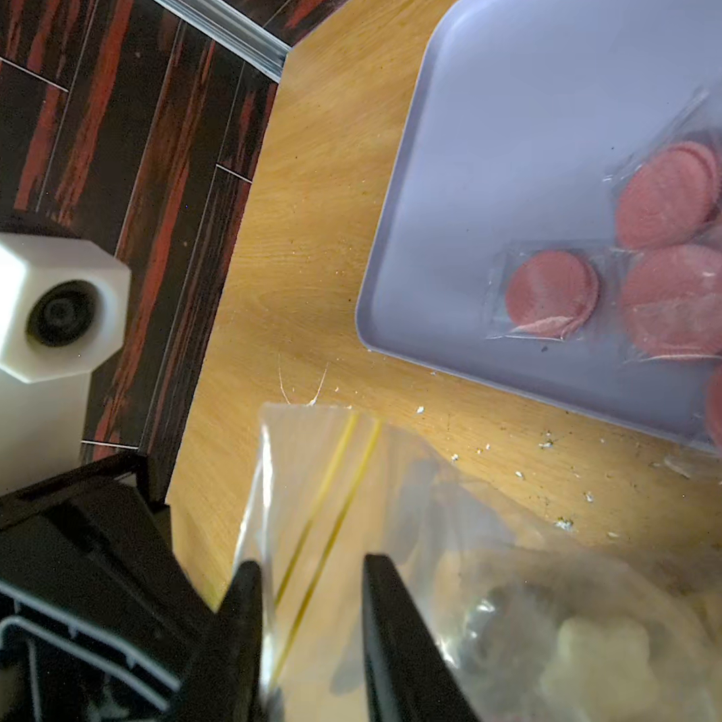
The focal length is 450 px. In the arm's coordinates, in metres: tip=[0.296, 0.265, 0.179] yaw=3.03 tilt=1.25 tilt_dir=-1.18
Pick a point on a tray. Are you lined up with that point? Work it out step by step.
Tray: pixel (575, 51)
Going straight down, the gripper lands at: (304, 583)
Offset right in the image: about 0.049 m
Offset up in the image: about 0.265 m
Image right, in the arm's axes = (cos(yaw), sin(yaw)) = (cos(3.03), sin(3.03)) = (-0.994, 0.111)
Image up, in the arm's axes = (-sin(yaw), cos(yaw)) = (-0.111, -0.994)
Move = offset right * image right + offset up * image up = 0.049 * (-0.994, 0.111) + 0.265 * (-0.111, -0.994) = (-0.078, -0.258) m
Target = tip + move = (0.296, 0.265) + (-0.078, -0.258) = (0.218, 0.007) m
Distance to move = sqrt((-0.078)^2 + (-0.258)^2) = 0.270 m
Lined up (within 0.02 m)? 0.270 >= 0.02, so no
